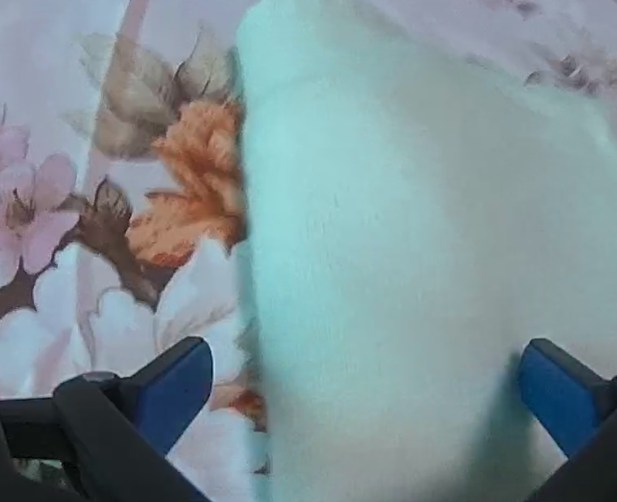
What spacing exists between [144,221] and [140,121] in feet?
0.17

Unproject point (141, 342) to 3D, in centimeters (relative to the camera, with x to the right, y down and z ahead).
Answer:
(-5.4, 3.0, 18.8)

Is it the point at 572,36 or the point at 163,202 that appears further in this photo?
the point at 572,36

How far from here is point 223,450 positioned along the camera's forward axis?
175mm

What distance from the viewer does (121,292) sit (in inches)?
7.75

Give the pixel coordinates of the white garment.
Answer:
(449,215)

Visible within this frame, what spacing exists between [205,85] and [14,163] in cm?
9.4

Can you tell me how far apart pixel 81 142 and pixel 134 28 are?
7.9 cm

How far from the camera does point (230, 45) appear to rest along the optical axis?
11.21 inches

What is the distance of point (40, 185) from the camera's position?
211 millimetres

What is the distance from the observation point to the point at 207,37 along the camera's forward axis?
283 millimetres

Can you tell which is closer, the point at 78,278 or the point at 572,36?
the point at 78,278

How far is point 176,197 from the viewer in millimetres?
225

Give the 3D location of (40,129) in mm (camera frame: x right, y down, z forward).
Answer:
(-110, -47, 225)

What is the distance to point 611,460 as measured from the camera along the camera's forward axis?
0.07 meters

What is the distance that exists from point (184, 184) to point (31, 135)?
0.07 metres

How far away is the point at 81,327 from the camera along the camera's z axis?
7.34 inches
